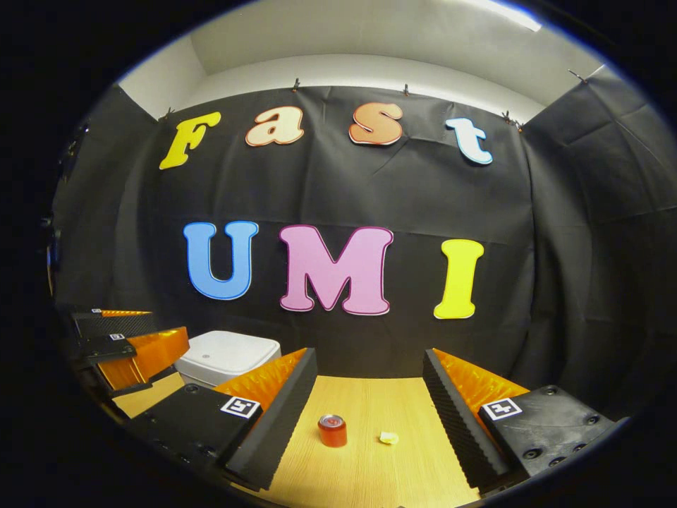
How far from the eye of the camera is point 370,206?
0.577 metres

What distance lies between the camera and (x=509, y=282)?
52.4 cm

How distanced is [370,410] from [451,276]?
45.6 cm

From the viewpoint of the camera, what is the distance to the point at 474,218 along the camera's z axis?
523mm

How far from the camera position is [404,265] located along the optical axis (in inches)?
22.94

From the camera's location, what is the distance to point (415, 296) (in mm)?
589

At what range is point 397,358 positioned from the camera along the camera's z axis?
61.9 cm

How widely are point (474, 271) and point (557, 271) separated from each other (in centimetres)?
33.3

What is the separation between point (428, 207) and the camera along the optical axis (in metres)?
0.545

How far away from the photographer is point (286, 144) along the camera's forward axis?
0.609m

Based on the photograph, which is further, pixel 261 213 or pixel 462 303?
pixel 261 213

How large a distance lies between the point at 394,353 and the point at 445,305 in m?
0.229

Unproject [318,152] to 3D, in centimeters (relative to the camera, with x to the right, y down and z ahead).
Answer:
(-6.5, -32.9, 58.8)

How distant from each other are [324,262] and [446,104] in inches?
27.41

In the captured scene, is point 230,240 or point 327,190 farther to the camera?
point 230,240

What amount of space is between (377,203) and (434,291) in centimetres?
31.5

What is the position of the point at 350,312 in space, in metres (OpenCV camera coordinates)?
(0.031, 0.190, 0.621)

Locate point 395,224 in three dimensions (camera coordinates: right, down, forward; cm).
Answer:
(14.7, -9.0, 57.0)

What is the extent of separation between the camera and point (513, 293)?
0.525 meters

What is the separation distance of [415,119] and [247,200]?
1.911 ft
